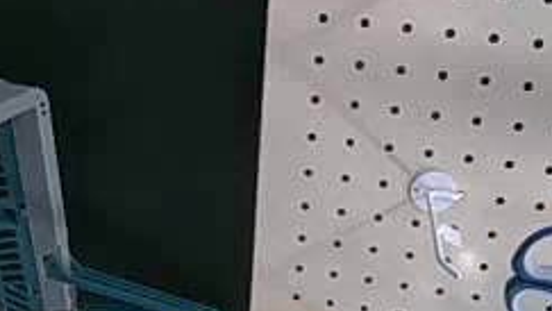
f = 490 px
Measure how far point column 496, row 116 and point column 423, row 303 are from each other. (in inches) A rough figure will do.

7

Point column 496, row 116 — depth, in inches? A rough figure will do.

13

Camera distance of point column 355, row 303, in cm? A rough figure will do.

41

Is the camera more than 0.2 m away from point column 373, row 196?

Yes.

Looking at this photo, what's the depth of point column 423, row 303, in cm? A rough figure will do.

40

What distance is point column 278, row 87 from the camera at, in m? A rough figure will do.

0.36

